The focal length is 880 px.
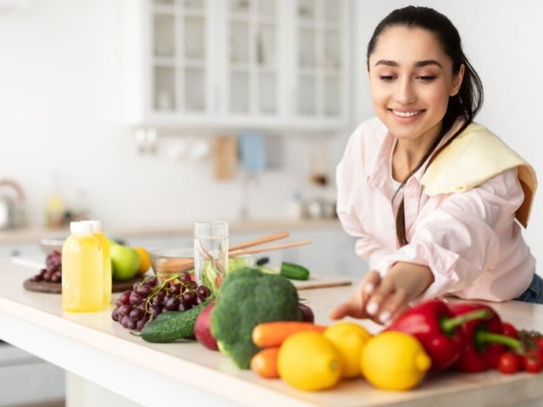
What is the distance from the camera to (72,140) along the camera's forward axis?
5319 mm

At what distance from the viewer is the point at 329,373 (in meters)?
1.10

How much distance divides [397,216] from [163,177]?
3.73 meters

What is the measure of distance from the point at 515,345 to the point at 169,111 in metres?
4.31

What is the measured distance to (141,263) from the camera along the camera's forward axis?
2.30 meters

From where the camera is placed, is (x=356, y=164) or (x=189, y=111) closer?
(x=356, y=164)

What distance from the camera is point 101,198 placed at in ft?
17.8

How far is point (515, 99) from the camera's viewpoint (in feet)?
16.2

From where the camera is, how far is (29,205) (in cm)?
520

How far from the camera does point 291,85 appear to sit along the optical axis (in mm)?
5764

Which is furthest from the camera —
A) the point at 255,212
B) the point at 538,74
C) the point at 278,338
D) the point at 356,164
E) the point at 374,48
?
the point at 255,212

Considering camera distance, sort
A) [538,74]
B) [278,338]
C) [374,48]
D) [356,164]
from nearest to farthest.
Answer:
[278,338]
[374,48]
[356,164]
[538,74]

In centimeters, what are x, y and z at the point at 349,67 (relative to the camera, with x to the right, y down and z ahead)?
(55, -96, 616)

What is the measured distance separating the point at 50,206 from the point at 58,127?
1.66 feet

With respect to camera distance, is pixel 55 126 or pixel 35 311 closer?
pixel 35 311

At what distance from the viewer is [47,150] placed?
17.2 feet

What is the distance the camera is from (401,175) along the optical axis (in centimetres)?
203

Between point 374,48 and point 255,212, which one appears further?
point 255,212

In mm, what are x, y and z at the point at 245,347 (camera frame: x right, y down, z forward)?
(-38, 208, 1267)

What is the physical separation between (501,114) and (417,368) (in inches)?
162

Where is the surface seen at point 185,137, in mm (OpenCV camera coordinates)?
(-555, -427, 5663)

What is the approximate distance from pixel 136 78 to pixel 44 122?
23.7 inches

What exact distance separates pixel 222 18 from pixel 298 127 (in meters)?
0.88
